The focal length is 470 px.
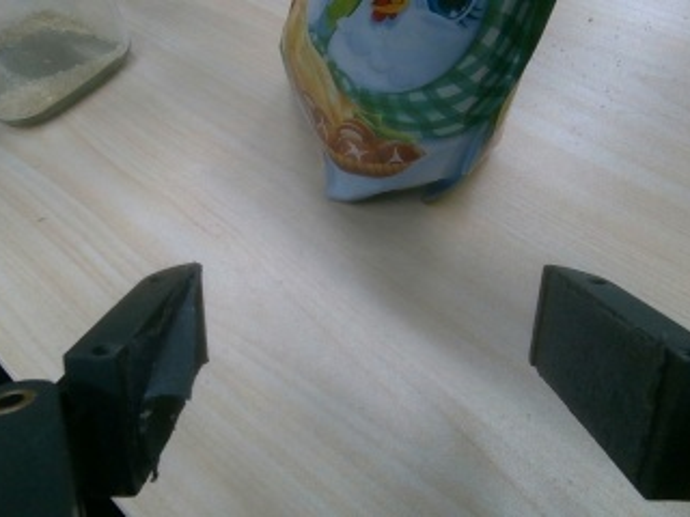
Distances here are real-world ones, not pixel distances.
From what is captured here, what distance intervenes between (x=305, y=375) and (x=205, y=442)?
32 millimetres

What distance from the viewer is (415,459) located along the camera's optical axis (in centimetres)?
12.2

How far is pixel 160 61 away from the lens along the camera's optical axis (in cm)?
21.2

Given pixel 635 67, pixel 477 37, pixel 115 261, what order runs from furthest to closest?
pixel 635 67 → pixel 115 261 → pixel 477 37

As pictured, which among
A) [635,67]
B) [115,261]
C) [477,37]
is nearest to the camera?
[477,37]

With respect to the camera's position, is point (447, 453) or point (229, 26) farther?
point (229, 26)

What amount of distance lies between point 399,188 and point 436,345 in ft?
0.181

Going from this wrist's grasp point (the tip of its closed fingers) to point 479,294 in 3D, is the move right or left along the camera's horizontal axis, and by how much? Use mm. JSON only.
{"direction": "right", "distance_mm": 38}

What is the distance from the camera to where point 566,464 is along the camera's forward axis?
0.399 ft

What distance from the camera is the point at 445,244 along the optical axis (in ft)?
0.516

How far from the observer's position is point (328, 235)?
15.9cm

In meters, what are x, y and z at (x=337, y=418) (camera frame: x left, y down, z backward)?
(0.002, 0.044, -0.127)

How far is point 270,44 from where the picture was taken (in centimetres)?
21.8

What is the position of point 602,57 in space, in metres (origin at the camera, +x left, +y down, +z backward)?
(-0.113, -0.088, -0.209)

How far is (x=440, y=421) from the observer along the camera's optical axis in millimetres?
127

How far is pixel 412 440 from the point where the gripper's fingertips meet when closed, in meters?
0.046

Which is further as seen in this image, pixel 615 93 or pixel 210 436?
pixel 615 93

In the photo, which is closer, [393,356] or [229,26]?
[393,356]

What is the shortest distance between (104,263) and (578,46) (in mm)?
218

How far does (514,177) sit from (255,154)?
0.097 m

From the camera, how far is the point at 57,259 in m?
0.155

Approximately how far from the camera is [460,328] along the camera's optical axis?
5.57 inches

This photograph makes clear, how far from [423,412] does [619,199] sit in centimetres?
10.5

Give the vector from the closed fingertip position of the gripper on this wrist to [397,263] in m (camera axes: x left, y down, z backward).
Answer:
(-0.013, -0.005, -0.041)

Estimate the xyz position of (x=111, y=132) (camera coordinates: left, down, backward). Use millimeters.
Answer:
(96, -52, -188)

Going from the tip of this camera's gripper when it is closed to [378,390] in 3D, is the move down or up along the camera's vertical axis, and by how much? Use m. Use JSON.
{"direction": "down", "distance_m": 0.031}

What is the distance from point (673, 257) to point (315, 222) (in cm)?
11.7
